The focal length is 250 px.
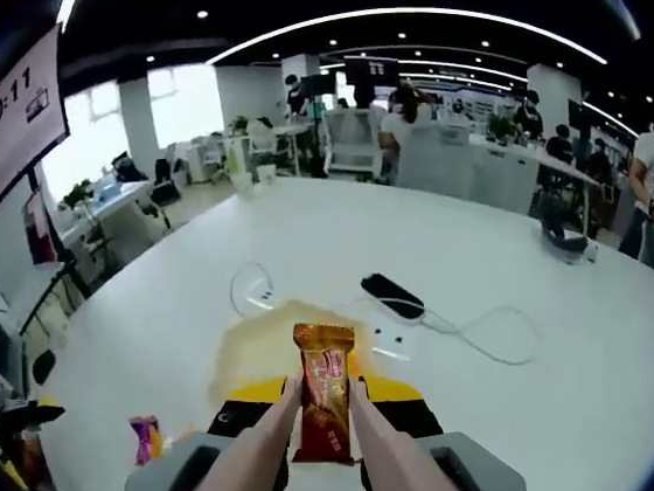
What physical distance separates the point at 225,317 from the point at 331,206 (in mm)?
452

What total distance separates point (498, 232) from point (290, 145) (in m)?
3.395

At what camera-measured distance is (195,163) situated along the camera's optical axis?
3.887m

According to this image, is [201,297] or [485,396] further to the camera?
[201,297]

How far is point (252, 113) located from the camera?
5.214 metres

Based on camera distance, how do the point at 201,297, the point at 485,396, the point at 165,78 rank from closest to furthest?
1. the point at 485,396
2. the point at 201,297
3. the point at 165,78

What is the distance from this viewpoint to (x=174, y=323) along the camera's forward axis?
368 millimetres

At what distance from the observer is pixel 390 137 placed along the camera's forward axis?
5.889ft

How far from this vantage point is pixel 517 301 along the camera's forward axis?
0.338m

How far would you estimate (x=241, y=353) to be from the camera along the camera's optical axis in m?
0.305

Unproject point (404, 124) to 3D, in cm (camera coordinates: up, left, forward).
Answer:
(95.1, -60.1, 170.2)

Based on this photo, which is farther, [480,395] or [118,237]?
[118,237]

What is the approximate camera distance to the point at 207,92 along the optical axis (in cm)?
414.4

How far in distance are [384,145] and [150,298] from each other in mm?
1839

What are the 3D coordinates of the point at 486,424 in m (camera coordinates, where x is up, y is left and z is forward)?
(-0.205, -0.189, 0.186)

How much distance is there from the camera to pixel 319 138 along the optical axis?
376.8 cm

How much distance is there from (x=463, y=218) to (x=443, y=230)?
11.4 centimetres

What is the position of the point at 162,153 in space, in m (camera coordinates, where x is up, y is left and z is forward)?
(1.838, 3.156, 3.794)

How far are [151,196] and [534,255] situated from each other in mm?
2522

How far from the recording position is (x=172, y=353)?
0.311 meters

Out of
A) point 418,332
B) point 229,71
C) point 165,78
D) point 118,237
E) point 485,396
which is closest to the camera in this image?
point 485,396

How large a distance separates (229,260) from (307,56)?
249.59 inches
